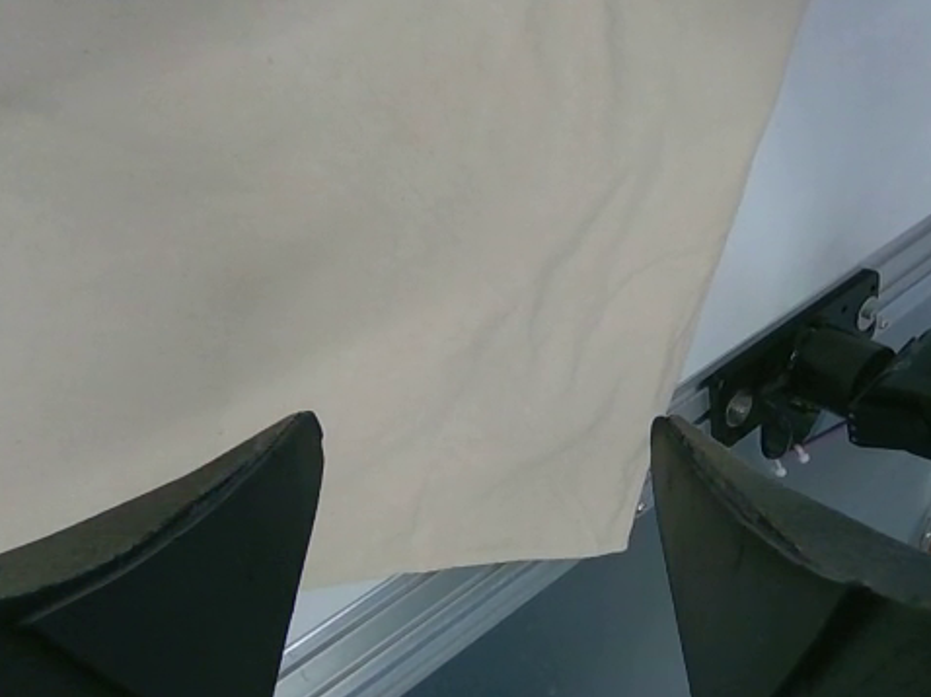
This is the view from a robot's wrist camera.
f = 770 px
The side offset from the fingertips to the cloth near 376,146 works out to 0.056 m to the left.
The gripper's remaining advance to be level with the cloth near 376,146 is 0.186 m.
